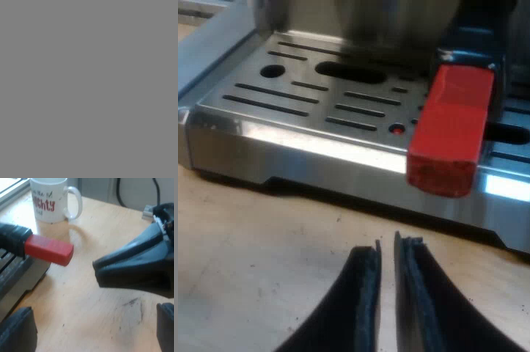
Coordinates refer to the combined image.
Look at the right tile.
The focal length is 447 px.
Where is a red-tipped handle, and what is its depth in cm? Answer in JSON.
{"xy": [451, 128], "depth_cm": 14.0}
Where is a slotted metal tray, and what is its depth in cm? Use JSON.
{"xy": [311, 103], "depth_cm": 31.4}
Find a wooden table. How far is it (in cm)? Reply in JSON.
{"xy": [253, 242], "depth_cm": 29.8}
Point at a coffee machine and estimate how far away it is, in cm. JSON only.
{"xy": [362, 172], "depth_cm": 27.8}
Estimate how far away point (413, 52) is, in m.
0.35
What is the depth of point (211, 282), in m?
0.28
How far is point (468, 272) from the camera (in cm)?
27.8
